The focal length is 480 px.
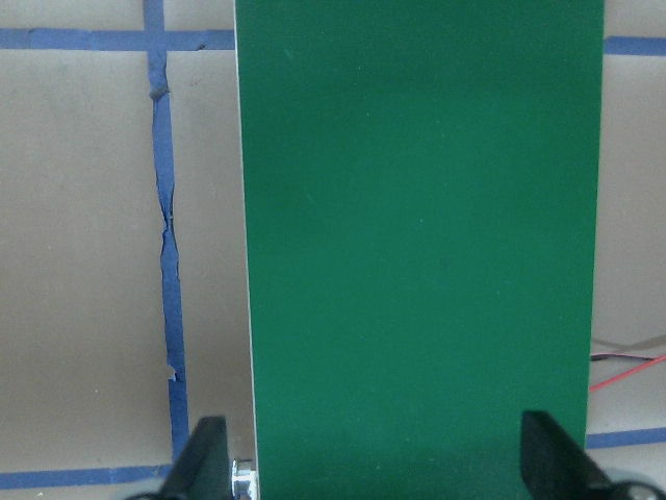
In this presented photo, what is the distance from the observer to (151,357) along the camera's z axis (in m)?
0.27

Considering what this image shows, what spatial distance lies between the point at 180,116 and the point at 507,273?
182 millimetres

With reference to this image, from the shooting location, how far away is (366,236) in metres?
0.20

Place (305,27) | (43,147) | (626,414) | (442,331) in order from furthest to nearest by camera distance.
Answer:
(626,414) → (43,147) → (442,331) → (305,27)

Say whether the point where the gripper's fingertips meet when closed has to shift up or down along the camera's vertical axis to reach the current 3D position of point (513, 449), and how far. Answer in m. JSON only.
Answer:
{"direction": "down", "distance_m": 0.033}

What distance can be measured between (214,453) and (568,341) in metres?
0.16

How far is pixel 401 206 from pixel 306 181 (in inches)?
1.59

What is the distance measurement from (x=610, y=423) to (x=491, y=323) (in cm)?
15.7

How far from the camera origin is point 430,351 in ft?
0.69

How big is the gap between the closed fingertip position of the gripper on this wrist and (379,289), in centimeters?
6.1

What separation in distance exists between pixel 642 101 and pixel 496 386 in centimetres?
19.1

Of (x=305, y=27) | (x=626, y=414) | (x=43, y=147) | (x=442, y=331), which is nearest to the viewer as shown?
(x=305, y=27)

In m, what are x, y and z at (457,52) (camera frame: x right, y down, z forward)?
(0.049, -0.080, 0.195)

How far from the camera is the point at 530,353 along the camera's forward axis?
0.705ft

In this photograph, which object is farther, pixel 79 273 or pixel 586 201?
pixel 79 273

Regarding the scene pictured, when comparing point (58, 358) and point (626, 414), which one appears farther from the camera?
point (626, 414)

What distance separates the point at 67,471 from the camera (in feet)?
0.90

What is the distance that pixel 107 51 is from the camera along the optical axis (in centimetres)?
24.8

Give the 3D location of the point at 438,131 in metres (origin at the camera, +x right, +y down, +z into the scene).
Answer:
(0.042, -0.048, 0.198)

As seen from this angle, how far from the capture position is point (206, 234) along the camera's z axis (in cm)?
26.5

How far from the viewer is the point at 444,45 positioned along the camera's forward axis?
19.5 cm

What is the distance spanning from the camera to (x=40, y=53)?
9.66 inches

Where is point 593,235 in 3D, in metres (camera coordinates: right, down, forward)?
(0.112, -0.006, 0.210)

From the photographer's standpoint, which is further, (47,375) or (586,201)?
(47,375)

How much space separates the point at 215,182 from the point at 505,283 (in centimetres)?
15.6

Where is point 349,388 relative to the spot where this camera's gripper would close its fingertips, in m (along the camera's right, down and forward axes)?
(-0.006, 0.002, 0.048)

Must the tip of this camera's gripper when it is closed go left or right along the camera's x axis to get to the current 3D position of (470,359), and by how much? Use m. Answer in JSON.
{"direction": "right", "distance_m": 0.048}
